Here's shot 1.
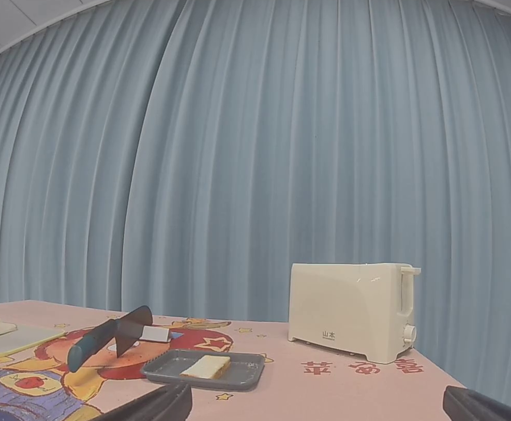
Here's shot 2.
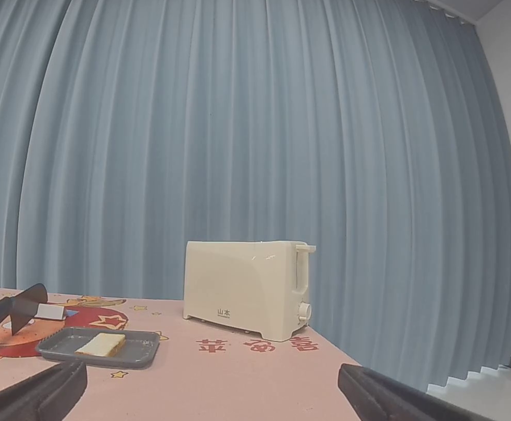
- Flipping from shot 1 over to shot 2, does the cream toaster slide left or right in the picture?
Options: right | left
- left
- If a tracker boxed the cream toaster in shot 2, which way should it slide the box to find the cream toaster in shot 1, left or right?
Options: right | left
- right
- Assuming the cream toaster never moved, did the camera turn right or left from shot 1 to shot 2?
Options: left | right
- right
